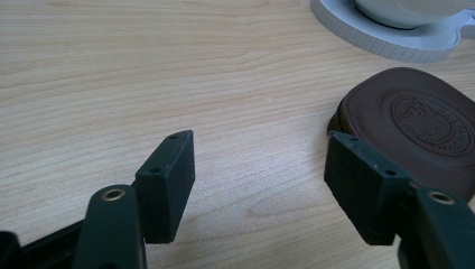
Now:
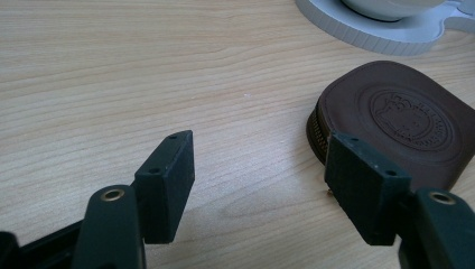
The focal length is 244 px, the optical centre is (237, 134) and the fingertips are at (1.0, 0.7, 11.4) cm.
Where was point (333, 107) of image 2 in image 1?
[356, 111]
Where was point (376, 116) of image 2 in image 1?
[399, 120]
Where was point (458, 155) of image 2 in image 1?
out of view
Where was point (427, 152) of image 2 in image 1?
[450, 157]
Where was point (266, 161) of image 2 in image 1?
[289, 163]
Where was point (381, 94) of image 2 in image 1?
[402, 100]
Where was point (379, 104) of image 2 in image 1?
[400, 110]
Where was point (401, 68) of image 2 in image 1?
[421, 75]
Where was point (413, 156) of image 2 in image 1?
[437, 160]
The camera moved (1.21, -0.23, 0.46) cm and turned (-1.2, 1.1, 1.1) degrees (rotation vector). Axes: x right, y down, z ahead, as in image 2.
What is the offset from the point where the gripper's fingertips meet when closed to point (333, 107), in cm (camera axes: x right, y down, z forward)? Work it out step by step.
Same point in image 1: (356, 111)
Lens distortion: small
Corrected for the turn = (356, 111) rotated by (1.2, -1.1, -1.1) degrees = (350, 104)
Shift in x = 350 - 333 = 17 px
Pixels from centre = 350 - 237 = 113 px
Depth = (focal length × move right - pixels from centre × move ahead) / shift = (244 × 1.21 - 113 × 0.46) / 17 = (295.24 - 51.98) / 17 = 243.26 / 17 = 14.3 cm
Right of the camera = (x - centre x) × depth / focal length = (333 - 237) × 14.3 / 244 = 5.6 cm
Down from the camera = (y - centre y) × depth / focal length = (107 - 134) × 14.3 / 244 = -1.6 cm
From the fingertips = (right, down, depth) - fingertips = (5.6, -1.6, 14.3) - (1.0, 0.7, 11.4) = (4.6, -2.3, 2.9) cm
Between the fingers? no
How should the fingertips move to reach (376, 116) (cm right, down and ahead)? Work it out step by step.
Same point in image 1: (399, 120)
Lens distortion: small
Corrected for the turn = (399, 120) rotated by (1.2, -1.1, -1.1) degrees = (392, 112)
Shift in x = 392 - 376 = 16 px
Pixels from centre = 392 - 237 = 155 px
Depth = (focal length × move right - pixels from centre × move ahead) / shift = (244 × 1.21 - 155 × 0.46) / 16 = (295.24 - 71.3) / 16 = 223.94 / 16 = 14.0 cm
Right of the camera = (x - centre x) × depth / focal length = (376 - 237) × 14.0 / 244 = 8.0 cm
Down from the camera = (y - centre y) × depth / focal length = (116 - 134) × 14.0 / 244 = -1.0 cm
From the fingertips = (right, down, depth) - fingertips = (8.0, -1.0, 14.0) - (1.0, 0.7, 11.4) = (7.0, -1.7, 2.6) cm
Between the fingers? no
